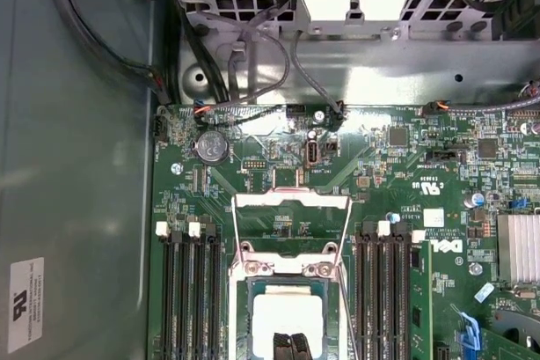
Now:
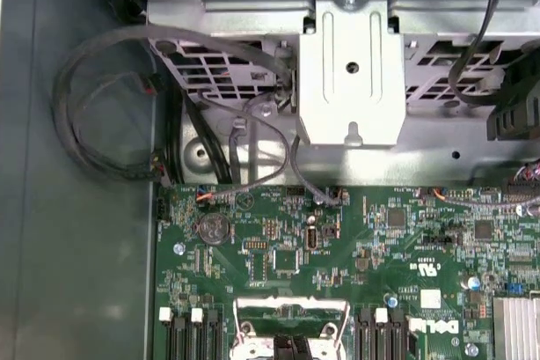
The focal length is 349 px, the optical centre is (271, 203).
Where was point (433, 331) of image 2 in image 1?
[436, 250]
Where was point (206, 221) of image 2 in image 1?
[204, 139]
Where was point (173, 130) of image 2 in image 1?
[171, 55]
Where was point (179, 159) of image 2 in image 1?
[177, 84]
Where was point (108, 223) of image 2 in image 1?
[103, 116]
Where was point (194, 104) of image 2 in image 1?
[193, 28]
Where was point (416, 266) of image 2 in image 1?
[419, 184]
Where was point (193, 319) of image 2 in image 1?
[191, 234]
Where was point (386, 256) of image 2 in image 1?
[388, 175]
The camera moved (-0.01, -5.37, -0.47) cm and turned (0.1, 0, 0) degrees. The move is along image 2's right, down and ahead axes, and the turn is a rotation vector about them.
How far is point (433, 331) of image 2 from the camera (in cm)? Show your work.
Same point in image 1: (436, 250)
Lens distortion: small
Without the rotation = (436, 250) rotated by (-0.1, 0, 0) degrees = (436, 251)
Disparity in y = 251 - 331 = -80 px
Pixels from centre = 251 - 203 = 48 px
Depth = (focal length * move down - pixels from centre * move ahead) / disparity = (349 * (-5.37) - 48 * (-0.47)) / (-80) = (-1874.13 - (-22.56)) / (-80) = -1851.57 / (-80) = 23.1 cm
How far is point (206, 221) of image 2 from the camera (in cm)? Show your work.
Same point in image 1: (204, 139)
Lens distortion: small
Without the rotation = (204, 139) rotated by (-0.1, 0, 0) degrees = (204, 140)
Disparity in y = 140 - 221 = -81 px
Pixels from centre = 140 - 203 = -63 px
Depth = (focal length * move down - pixels from centre * move ahead) / disparity = (349 * (-5.37) - (-63) * (-0.47)) / (-81) = (-1874.13 - 29.61) / (-81) = -1903.74 / (-81) = 23.5 cm
